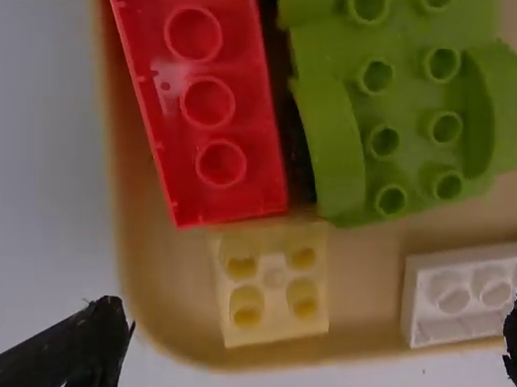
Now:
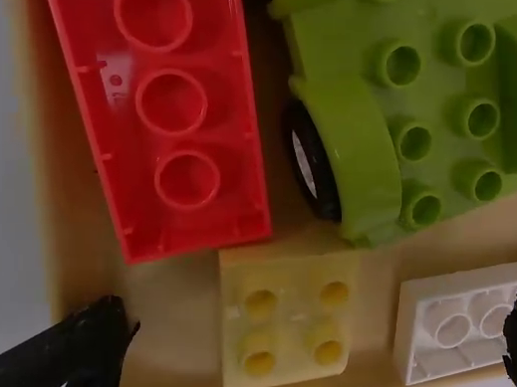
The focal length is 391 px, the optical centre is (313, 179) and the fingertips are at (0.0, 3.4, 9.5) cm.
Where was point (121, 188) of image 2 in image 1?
[170, 170]
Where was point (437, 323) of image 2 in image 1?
[438, 294]
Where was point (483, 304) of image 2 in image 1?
[483, 279]
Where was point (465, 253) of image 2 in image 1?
[467, 233]
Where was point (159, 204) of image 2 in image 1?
[199, 183]
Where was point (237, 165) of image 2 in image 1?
[260, 152]
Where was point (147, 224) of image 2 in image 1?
[190, 199]
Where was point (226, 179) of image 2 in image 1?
[251, 163]
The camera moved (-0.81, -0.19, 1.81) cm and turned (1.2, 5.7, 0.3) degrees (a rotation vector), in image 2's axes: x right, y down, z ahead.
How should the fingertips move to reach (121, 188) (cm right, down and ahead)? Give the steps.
Match in image 1: (170, 170)
Lens distortion: small
Without the rotation = (170, 170) rotated by (-1.2, -5.7, -0.3) degrees = (124, 179)
Disparity in y = 179 - 188 = -9 px, too small to triangulate
Depth ~ 7.8 cm
Right of the camera = (x - centre x) * depth / focal length = (121 - 313) * 7.8 / 391 = -3.8 cm
Down from the camera = (y - centre y) * depth / focal length = (188 - 179) * 7.8 / 391 = 0.2 cm
From the fingertips = (right, down, depth) - fingertips = (-3.8, 0.2, 7.8) - (0.0, 3.4, 9.5) = (-3.8, -3.2, -1.7) cm
If I closed now, would that point be between the fingertips? no
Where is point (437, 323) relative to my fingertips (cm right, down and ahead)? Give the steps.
Match in image 1: (438, 294)
Lens distortion: small
Without the rotation = (438, 294) rotated by (-1.2, -5.7, -0.3) degrees = (398, 299)
Disparity in x = 398 - 437 = -39 px
Pixels from centre = 398 - 313 = 85 px
Depth = (focal length * move right - pixels from centre * move ahead) / disparity = (391 * (-0.81) - 85 * 1.81) / (-39) = (-316.71 - 153.85) / (-39) = -470.56 / (-39) = 12.1 cm
Right of the camera = (x - centre x) * depth / focal length = (437 - 313) * 12.1 / 391 = 3.8 cm
Down from the camera = (y - centre y) * depth / focal length = (323 - 179) * 12.1 / 391 = 4.5 cm
From the fingertips = (right, down, depth) - fingertips = (3.8, 4.5, 12.1) - (0.0, 3.4, 9.5) = (3.8, 1.1, 2.6) cm
If I closed now, would that point be between the fingertips? no
